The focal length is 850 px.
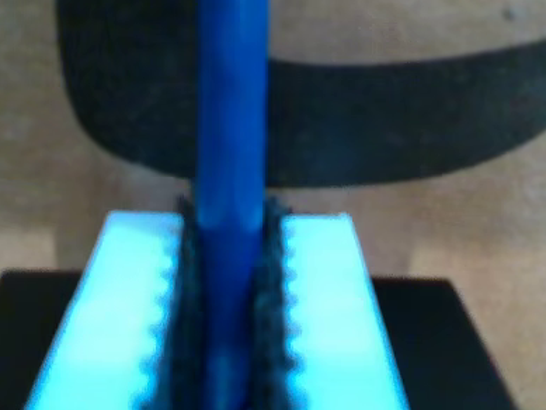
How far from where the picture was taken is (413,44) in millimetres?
127

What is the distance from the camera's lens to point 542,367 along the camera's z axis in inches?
5.61

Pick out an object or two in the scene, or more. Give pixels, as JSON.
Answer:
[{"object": "bright blue cable", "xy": [230, 118]}]

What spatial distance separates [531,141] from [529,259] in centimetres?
1.9

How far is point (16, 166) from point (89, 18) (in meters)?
0.025

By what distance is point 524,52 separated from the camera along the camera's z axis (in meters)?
0.127

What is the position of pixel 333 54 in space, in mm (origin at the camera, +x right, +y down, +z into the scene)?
(9, -22, 127)

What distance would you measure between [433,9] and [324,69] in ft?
0.057

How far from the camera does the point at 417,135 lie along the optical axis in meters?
0.131

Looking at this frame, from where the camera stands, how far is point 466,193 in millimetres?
134

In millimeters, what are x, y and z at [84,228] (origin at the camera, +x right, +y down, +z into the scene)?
(-29, 4, 133)

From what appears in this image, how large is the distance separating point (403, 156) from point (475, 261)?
0.021m

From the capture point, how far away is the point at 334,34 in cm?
12.7

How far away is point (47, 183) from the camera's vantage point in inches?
5.14

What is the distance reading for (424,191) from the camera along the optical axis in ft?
0.439
